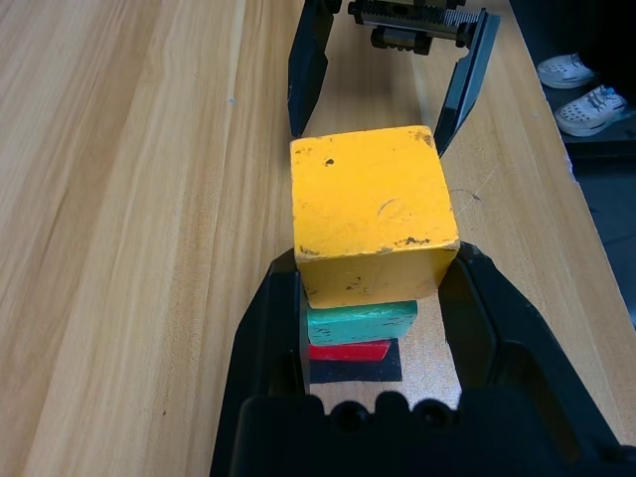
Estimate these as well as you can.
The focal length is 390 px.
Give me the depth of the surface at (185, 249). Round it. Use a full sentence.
From the lens, the surface at (185, 249) is about 9 inches away.

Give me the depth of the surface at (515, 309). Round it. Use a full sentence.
From the lens, the surface at (515, 309) is about 3 inches away.

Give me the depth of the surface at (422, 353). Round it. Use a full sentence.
From the lens, the surface at (422, 353) is about 8 inches away.

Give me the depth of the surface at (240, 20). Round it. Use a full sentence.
From the lens, the surface at (240, 20) is about 13 inches away.

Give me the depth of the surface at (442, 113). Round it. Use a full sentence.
From the lens, the surface at (442, 113) is about 8 inches away.

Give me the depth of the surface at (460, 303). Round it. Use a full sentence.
From the lens, the surface at (460, 303) is about 4 inches away.

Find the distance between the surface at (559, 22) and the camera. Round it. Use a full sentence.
The surface at (559, 22) sits 53 inches from the camera.

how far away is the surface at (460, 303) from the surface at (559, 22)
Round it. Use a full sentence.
From the surface at (559, 22) to the surface at (460, 303) it is 65 inches.

